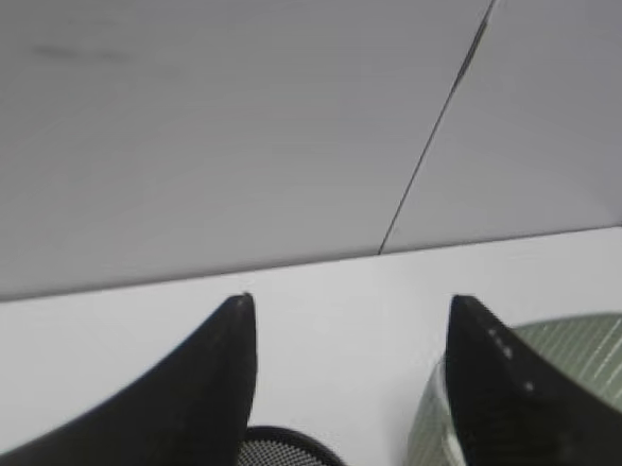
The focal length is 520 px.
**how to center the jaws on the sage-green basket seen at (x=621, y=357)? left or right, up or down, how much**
19.3 cm to the right and 16.6 cm down

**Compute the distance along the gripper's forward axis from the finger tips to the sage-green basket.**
20.4 cm

